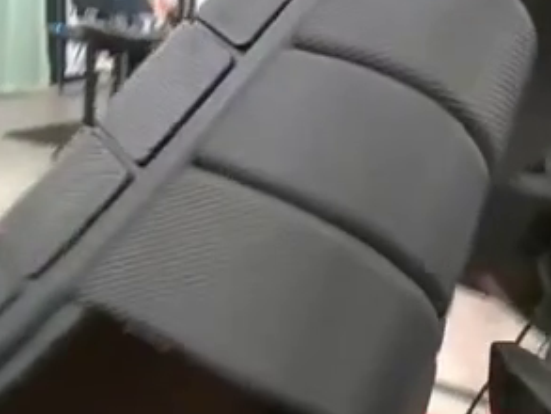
Please tell me the depth of the spot at 31,115 as seen from the camera.
A) 5.42 m
B) 2.87 m
C) 10.25 m
D) 19.38 m
Answer: A
Please tell me the depth of the spot at 331,83 as seen from the camera.
A) 0.10 m
B) 0.02 m
C) 0.05 m
Answer: A
Please tell me the depth of the spot at 132,4 as seen from the camera.
A) 1.95 m
B) 4.23 m
C) 0.90 m
D) 9.18 m
Answer: B
